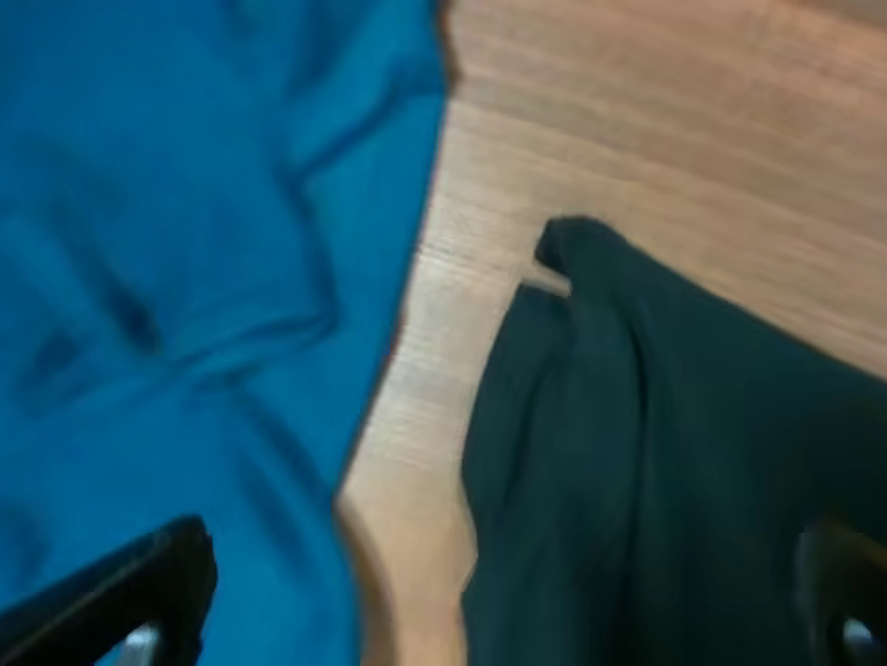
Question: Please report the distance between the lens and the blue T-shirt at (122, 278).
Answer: About 25 centimeters

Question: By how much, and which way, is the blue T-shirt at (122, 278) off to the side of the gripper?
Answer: Left by 16 centimeters

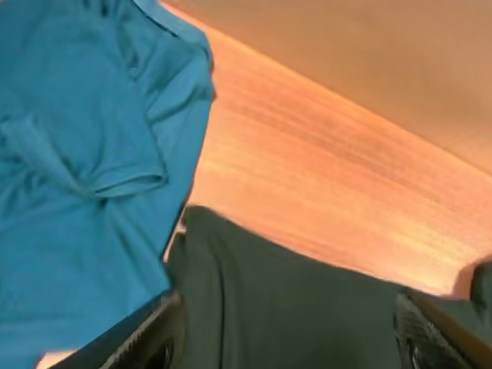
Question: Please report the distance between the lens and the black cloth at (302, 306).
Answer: About 36 centimeters

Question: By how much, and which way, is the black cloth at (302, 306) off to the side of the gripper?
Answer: Right by 1 centimeter

